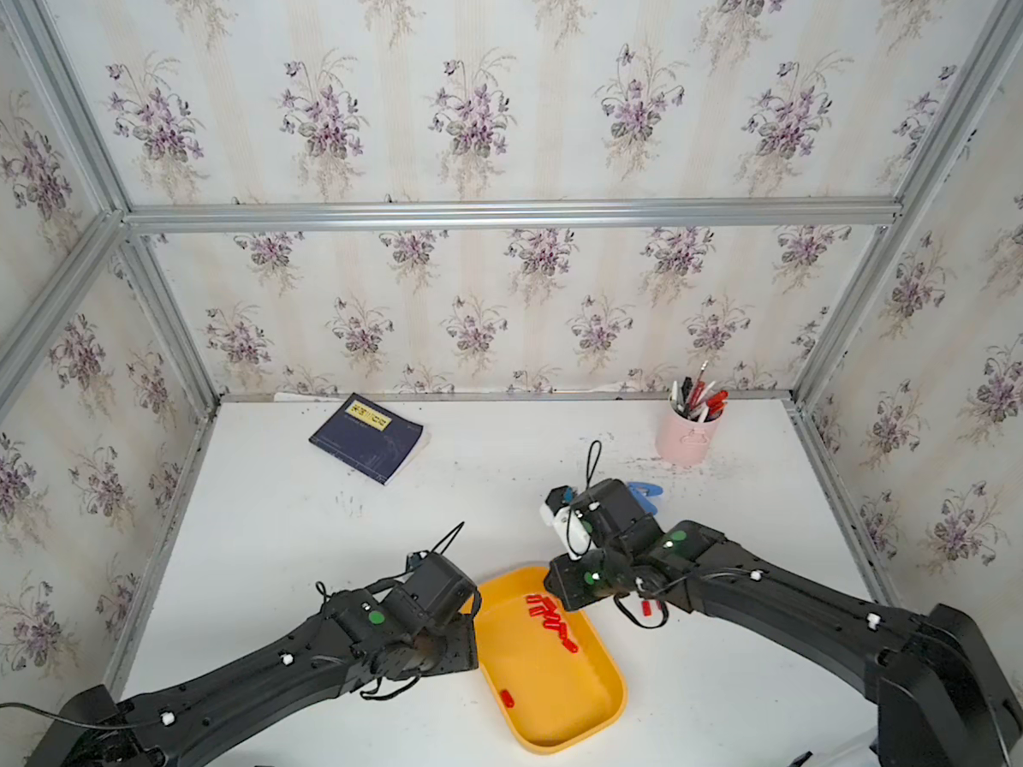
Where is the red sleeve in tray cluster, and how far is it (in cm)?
(540, 606), 94.4 cm
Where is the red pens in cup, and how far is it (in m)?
(697, 398), 1.086 m
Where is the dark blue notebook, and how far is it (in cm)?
(381, 442), 114.1 cm
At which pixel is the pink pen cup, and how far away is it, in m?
(681, 443), 1.076 m
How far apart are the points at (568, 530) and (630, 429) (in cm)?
47.7
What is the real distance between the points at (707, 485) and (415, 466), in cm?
51.9
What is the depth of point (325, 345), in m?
1.17
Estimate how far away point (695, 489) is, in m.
1.09
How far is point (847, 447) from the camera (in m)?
1.17
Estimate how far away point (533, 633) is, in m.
0.92
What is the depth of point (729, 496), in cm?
109.2
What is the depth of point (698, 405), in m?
1.09
